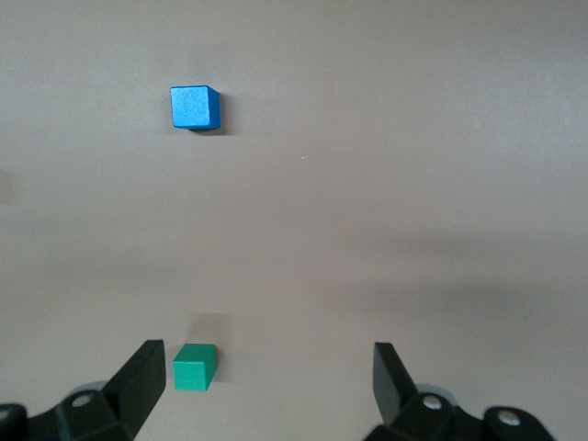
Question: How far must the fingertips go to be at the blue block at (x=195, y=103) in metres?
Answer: 0.368 m.

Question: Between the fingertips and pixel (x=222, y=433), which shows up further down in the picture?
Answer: Pixel (x=222, y=433).

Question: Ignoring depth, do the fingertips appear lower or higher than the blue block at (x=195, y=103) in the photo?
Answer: Lower.

